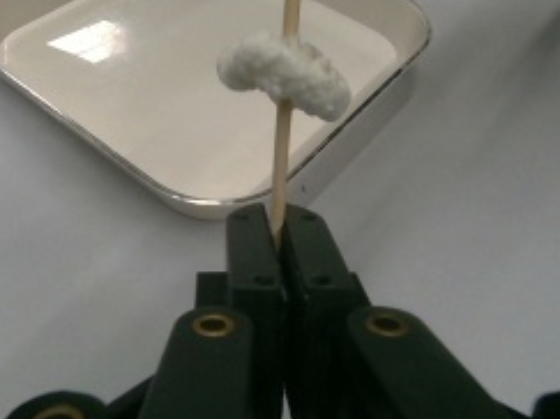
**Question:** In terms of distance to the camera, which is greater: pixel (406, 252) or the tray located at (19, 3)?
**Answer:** The tray located at (19, 3) sits farther back.

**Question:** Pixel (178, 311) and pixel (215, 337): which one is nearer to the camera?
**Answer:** Should be pixel (215, 337).

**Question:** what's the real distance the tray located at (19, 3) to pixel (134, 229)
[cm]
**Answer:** I'd say 12.1 cm.

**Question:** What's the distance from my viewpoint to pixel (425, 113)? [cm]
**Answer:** Looks like 21.2 cm.

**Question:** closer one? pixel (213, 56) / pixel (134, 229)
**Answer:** Closer: pixel (134, 229)

